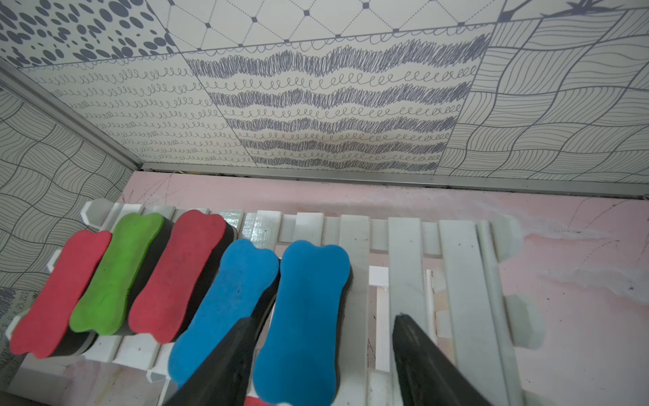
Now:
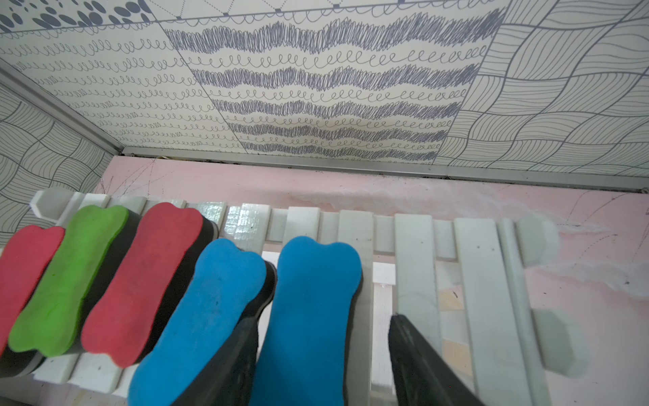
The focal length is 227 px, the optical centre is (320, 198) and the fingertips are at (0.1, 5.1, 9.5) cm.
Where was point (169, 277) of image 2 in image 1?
[199, 271]
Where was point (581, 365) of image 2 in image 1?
[538, 337]
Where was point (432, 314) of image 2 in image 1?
[419, 301]
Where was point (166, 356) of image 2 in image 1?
[198, 334]
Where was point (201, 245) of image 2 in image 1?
[224, 244]
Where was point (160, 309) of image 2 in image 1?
[192, 297]
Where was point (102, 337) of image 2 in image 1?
[145, 319]
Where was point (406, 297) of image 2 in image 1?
[397, 287]
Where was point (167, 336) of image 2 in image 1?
[198, 318]
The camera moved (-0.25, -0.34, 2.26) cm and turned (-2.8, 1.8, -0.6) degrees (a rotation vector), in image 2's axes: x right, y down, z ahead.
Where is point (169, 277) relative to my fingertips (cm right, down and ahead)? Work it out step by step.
Match in image 1: (199, 271)
Lens distortion: small
Corrected for the turn = (199, 271) rotated by (2.8, -1.8, 0.6) degrees = (191, 259)
Disparity in x = 191 - 169 = 22 px
Pixels from centre = 191 - 320 = -129 px
Depth = (focal length * move right - pixels from centre * move ahead) / disparity = (227 * (-0.25) - (-129) * 2.26) / 22 = (-56.75 - (-291.54)) / 22 = 234.79 / 22 = 10.7 cm
Right of the camera: about -7.1 cm
Down from the camera: about 3.5 cm
From the fingertips = (right, down, depth) - fingertips = (-7.1, 3.5, 10.7) - (0.1, 5.1, 9.5) = (-7.2, -1.6, 1.2) cm
Between the fingers? no
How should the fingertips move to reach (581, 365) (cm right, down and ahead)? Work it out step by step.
Match in image 1: (538, 337)
Lens distortion: small
Corrected for the turn = (538, 337) rotated by (2.8, -1.8, 0.6) degrees = (518, 321)
Disparity in x = 518 - 581 = -63 px
Pixels from centre = 518 - 320 = 198 px
Depth = (focal length * move right - pixels from centre * move ahead) / disparity = (227 * (-0.25) - 198 * 2.26) / (-63) = (-56.75 - 447.48) / (-63) = -504.23 / (-63) = 8.0 cm
Right of the camera: about 9.2 cm
Down from the camera: about 5.5 cm
From the fingertips = (right, down, depth) - fingertips = (9.2, 5.5, 8.0) - (0.1, 5.1, 9.5) = (9.1, 0.4, -1.5) cm
Between the fingers? no
